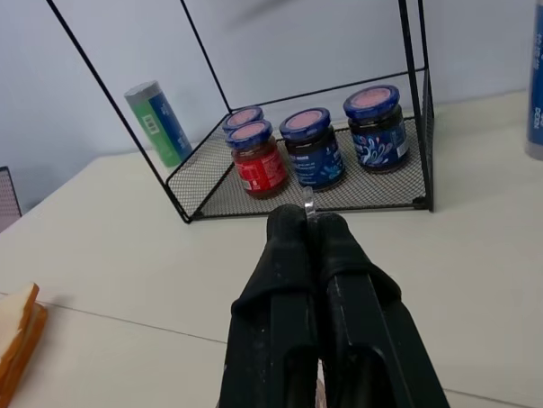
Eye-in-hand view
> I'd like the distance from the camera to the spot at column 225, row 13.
50.8 centimeters
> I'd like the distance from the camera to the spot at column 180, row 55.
58.1 centimeters
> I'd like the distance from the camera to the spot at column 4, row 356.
31.6 centimeters
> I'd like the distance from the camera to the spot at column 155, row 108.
54.9 centimeters
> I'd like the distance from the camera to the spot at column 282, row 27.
49.0 centimeters
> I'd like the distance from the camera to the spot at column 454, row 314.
24.0 centimeters
